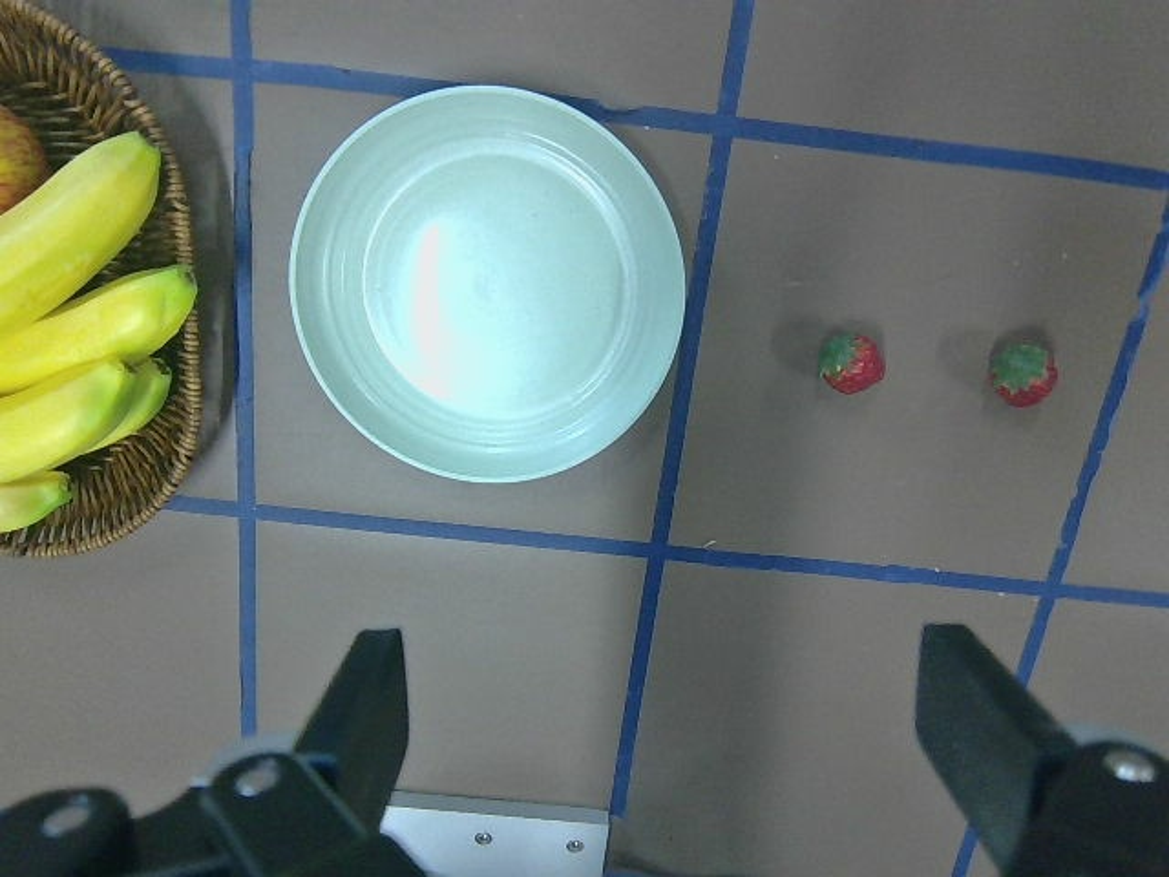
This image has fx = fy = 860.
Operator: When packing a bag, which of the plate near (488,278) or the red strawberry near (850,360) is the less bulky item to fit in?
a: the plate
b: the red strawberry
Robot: b: the red strawberry
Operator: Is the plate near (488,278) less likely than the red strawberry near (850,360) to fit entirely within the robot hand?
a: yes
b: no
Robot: a: yes
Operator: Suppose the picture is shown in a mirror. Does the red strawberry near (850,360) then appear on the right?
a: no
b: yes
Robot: a: no
